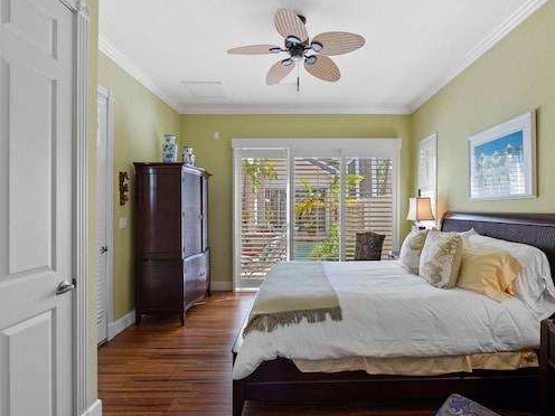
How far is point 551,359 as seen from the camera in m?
1.67

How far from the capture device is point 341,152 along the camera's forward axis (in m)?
5.29

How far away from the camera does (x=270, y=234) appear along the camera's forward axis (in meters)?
5.29

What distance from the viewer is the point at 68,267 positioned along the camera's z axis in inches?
74.0

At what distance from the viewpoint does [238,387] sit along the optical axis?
6.96ft

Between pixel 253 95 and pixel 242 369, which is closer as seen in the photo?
pixel 242 369

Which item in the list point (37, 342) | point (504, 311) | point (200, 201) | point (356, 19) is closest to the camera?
point (37, 342)

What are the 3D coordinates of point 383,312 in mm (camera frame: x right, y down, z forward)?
(649, 640, 2114)

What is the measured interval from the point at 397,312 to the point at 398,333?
0.41ft

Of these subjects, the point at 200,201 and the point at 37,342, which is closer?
the point at 37,342

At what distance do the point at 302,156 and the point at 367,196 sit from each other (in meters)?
1.15

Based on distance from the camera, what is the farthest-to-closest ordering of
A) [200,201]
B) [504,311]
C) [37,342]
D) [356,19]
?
1. [200,201]
2. [356,19]
3. [504,311]
4. [37,342]

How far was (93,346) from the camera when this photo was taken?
2108mm

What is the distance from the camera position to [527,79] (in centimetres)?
258

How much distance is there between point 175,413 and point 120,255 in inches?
76.9

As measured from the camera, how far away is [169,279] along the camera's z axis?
12.8 feet

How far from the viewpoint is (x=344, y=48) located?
2.80m

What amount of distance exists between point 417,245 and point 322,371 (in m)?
1.50

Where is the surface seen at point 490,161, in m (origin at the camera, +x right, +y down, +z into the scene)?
(1.88, -0.41, 3.04)

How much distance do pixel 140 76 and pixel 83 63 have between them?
229cm

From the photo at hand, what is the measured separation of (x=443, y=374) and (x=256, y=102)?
13.6ft

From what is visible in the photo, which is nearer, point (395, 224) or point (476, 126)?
point (476, 126)

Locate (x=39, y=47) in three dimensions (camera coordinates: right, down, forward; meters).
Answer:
(-1.09, -0.73, 1.70)
